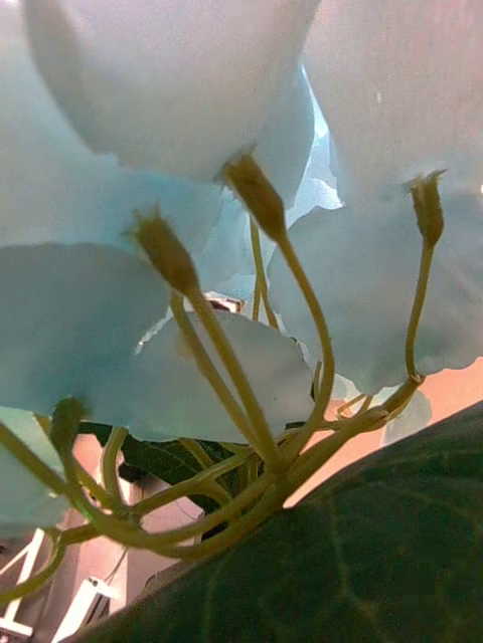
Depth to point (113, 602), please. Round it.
Estimated at 201 cm.
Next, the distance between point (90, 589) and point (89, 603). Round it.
approx 8 cm
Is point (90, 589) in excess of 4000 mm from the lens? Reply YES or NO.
NO
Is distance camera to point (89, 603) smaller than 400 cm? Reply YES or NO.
YES
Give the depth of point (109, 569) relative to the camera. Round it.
Estimated at 223 cm.
